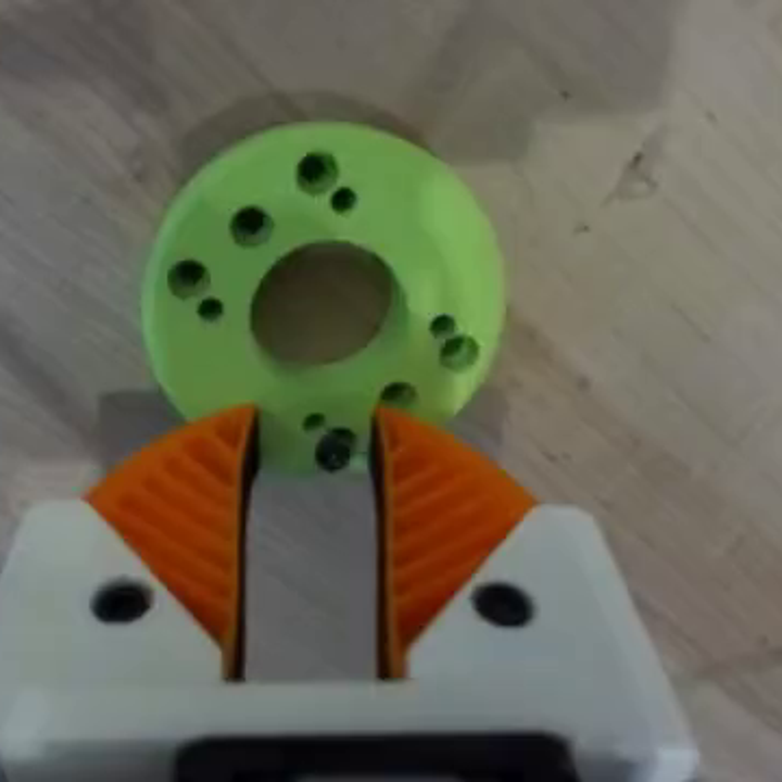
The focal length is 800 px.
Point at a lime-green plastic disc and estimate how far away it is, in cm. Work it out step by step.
Pixel: (316, 183)
Endpoints: (149, 354), (490, 223)
Apparent size = sqrt((490 - 149)**2 + (354 - 223)**2) = 365 px
Actual size ~ 8.6 cm
Distance = focal length * actual size / apparent size = 800 * 8.6 / 365 = 18.8 cm
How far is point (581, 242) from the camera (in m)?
0.206
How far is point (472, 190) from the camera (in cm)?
19.8
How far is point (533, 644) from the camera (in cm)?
10.9
